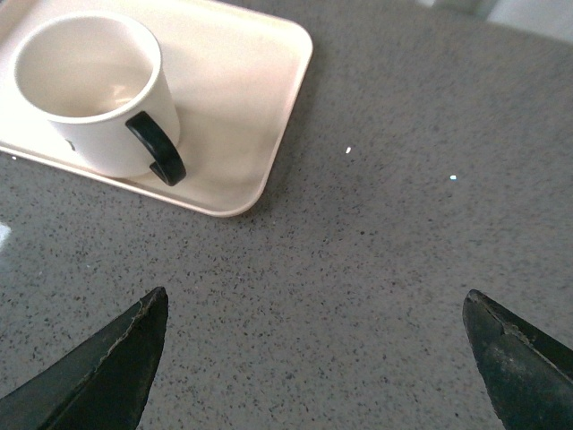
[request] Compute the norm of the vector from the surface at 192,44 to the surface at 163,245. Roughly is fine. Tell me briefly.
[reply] ~21 centimeters
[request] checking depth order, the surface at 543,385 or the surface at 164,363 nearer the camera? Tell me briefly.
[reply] Going with the surface at 543,385.
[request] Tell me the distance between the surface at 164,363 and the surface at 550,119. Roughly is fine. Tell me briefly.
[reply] approx 42 centimeters
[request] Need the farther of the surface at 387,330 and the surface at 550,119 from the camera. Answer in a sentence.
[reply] The surface at 550,119 is the more distant one.
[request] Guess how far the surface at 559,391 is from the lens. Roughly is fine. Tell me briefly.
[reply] 7 centimeters or so.
